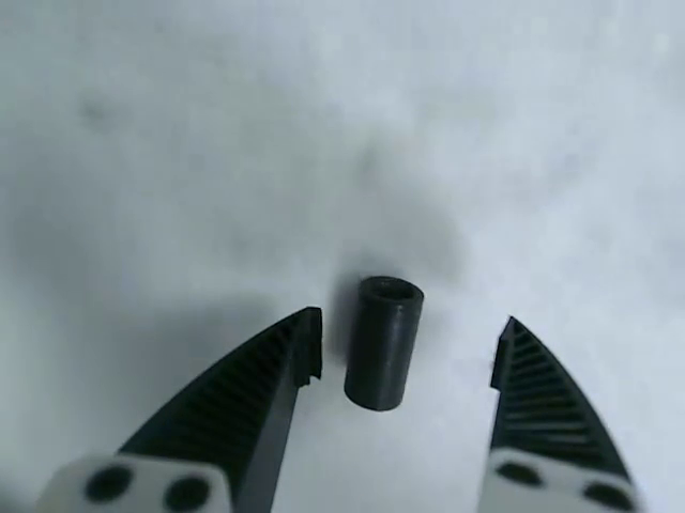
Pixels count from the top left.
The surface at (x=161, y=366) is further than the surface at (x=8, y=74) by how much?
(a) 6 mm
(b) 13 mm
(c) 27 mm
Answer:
c
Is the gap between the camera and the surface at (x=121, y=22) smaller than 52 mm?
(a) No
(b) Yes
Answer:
a
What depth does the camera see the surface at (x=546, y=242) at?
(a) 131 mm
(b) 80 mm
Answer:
a
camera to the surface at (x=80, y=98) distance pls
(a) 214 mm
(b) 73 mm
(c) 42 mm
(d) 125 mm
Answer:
d
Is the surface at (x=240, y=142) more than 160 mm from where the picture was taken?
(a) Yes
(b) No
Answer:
b
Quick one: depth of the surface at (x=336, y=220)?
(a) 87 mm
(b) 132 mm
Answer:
b
